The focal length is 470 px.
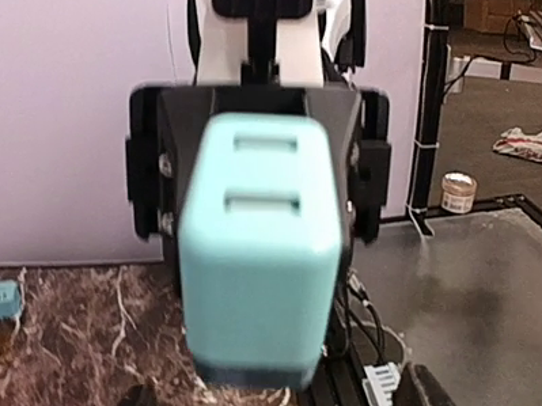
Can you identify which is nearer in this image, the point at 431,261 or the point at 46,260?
the point at 431,261

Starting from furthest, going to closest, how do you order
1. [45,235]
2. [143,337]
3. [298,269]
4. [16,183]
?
[45,235]
[16,183]
[143,337]
[298,269]

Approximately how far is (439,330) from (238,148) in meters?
0.59

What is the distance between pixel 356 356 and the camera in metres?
0.57

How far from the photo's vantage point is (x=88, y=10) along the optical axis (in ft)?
2.00

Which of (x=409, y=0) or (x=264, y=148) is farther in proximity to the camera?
(x=409, y=0)

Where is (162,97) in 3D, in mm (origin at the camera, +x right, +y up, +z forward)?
(-35, 34, 146)

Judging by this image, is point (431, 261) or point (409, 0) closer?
point (409, 0)

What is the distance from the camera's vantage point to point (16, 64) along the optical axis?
2.069ft

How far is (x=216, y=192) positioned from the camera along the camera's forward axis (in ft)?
0.25

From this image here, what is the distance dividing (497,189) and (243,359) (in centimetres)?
284.7

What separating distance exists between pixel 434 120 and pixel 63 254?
2.313 feet

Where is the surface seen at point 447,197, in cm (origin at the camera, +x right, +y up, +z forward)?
(34.4, 0.6, 86.6)

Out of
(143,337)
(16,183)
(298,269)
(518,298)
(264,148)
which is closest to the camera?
(298,269)

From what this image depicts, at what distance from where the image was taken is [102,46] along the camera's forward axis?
640mm

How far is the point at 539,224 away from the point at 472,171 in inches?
83.88

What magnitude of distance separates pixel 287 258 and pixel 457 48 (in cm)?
74.8

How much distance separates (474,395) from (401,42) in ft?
1.74

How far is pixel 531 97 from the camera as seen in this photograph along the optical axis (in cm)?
425.5

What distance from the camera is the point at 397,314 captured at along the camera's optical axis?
632mm

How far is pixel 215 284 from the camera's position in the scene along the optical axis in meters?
0.07

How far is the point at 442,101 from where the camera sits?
0.74 metres

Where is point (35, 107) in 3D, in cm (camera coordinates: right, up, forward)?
(-37.6, 14.7, 67.0)
